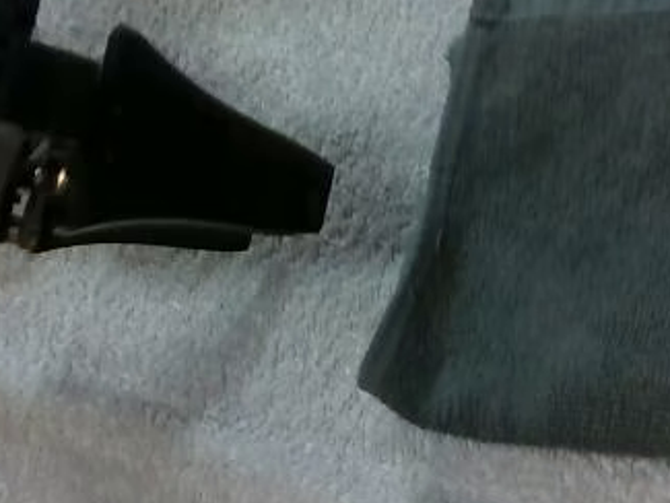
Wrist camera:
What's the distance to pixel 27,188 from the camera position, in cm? 34 centimeters
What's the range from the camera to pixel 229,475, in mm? 408 millimeters
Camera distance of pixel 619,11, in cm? 40 centimeters
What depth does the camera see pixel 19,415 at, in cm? 45 centimeters
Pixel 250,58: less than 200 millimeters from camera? Nope
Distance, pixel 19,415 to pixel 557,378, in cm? 20 centimeters
